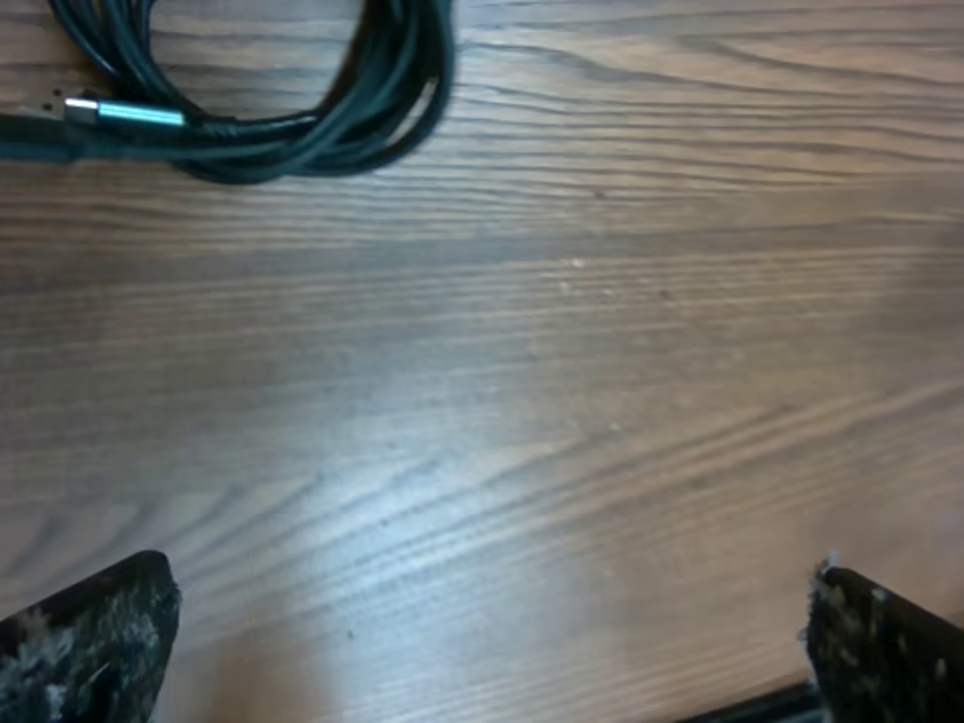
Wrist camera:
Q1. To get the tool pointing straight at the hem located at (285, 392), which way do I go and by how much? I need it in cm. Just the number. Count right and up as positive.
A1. not found

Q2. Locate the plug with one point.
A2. (7, 137)

